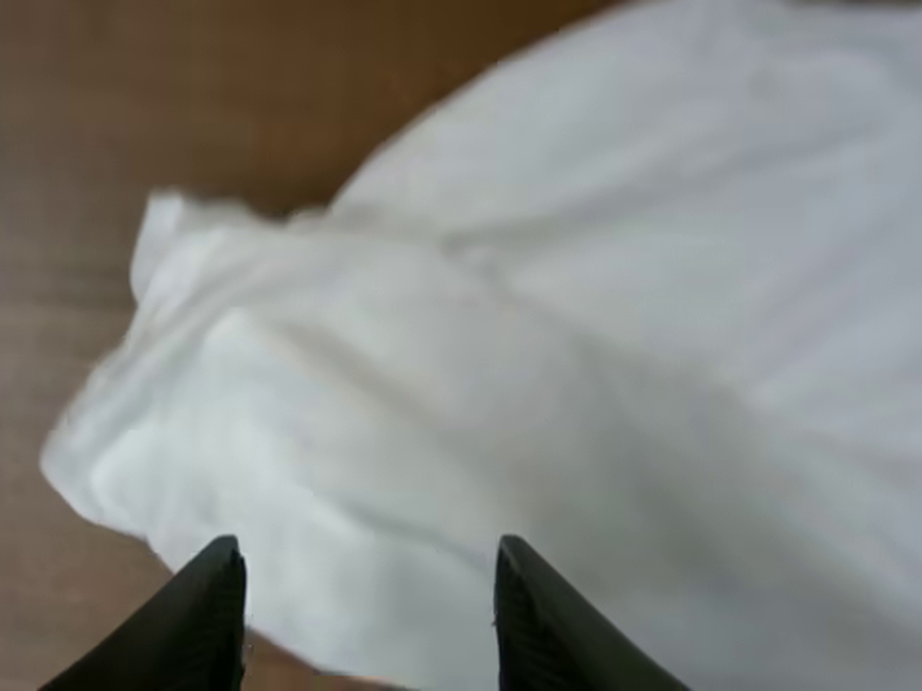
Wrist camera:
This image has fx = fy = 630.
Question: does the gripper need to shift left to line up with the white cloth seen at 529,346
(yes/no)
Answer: No

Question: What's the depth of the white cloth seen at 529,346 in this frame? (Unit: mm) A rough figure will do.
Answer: 194 millimeters

